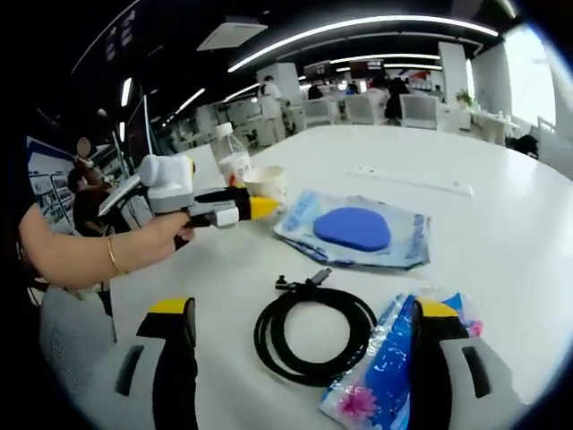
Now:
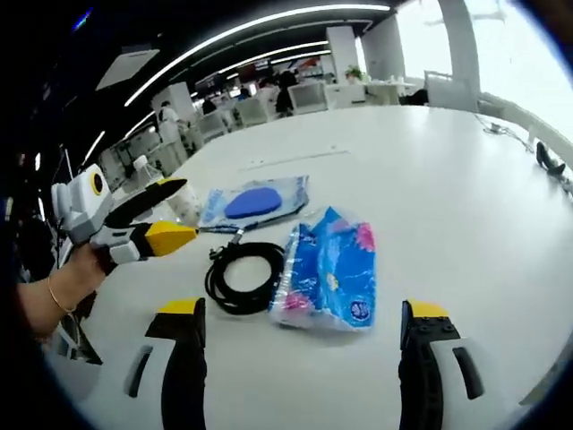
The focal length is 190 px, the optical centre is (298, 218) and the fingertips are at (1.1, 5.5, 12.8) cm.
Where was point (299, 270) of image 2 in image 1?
[388, 362]
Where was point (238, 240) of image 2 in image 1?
[322, 280]
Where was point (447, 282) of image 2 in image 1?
out of view
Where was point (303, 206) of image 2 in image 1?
[418, 265]
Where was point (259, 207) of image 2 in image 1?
[359, 238]
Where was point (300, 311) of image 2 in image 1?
[359, 417]
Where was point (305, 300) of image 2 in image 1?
[372, 401]
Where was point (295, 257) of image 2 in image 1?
[387, 336]
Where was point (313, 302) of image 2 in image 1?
[382, 412]
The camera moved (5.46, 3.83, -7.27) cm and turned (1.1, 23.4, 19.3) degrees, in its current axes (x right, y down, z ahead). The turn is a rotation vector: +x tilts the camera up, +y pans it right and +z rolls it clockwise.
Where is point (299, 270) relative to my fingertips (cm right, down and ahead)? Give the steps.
Match in image 1: (388, 362)
Lens distortion: too large to triangulate
Depth ≈ 20.8 cm
Right of the camera ≈ 0.1 cm
Down from the camera ≈ 6.0 cm
From the fingertips = (right, down, depth) - fingertips = (0.1, 6.0, 20.8) - (1.1, 5.5, 12.8) = (-1.0, 0.5, 8.0) cm
Between the fingers? no
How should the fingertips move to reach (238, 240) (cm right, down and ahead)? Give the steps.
Match in image 1: (322, 280)
Lens distortion: small
Without the rotation = (322, 280) rotated by (-1.1, -23.4, -19.3) degrees = (265, 286)
Parallax in y = 286 - 240 = 46 px
Pixels from centre = 286 - 218 = 68 px
Depth = (focal length · move down - pixels from centre · move ahead) / parallax = (190 · 3.83 - 68 · (-7.27)) / 46 = (727.7 - (-494.36)) / 46 = 1222.06 / 46 = 26.6 cm
Right of the camera ≈ -8.8 cm
Down from the camera ≈ 3.3 cm
From the fingertips = (right, down, depth) - fingertips = (-8.8, 3.3, 26.6) - (1.1, 5.5, 12.8) = (-9.9, -2.2, 13.8) cm
Between the fingers? no
